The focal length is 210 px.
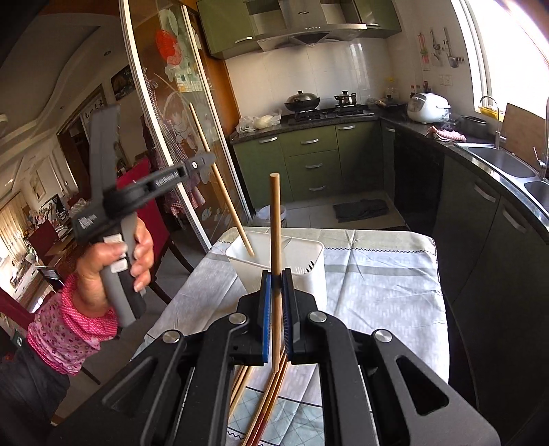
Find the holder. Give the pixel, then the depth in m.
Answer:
(309,271), 0.253 m

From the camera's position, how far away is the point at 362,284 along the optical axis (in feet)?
1.280

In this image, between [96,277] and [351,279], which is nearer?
[96,277]

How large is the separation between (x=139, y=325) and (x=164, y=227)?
2.708 feet

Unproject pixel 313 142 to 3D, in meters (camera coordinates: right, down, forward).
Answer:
(0.334, -0.699, 1.635)

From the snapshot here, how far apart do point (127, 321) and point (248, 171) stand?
178.8 cm

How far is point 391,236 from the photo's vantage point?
18.59 inches

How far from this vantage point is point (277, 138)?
164.9cm

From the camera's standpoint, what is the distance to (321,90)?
179.6 centimetres

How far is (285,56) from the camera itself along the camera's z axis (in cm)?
161.8

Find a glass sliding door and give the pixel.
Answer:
(172, 120)

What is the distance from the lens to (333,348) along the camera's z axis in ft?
0.199

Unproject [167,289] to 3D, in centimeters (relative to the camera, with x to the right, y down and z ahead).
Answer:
(-87.0, 52.3, 154.9)

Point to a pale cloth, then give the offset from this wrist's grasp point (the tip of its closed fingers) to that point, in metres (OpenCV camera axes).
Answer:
[377,285], offset (0.211, 0.082, 0.249)

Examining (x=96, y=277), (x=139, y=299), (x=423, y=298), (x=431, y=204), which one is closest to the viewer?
(x=96, y=277)

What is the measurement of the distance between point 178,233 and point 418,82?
9.543ft

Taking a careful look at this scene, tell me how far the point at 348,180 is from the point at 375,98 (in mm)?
1022

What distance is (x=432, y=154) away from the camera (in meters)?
0.825

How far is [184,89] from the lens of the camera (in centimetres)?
105.6
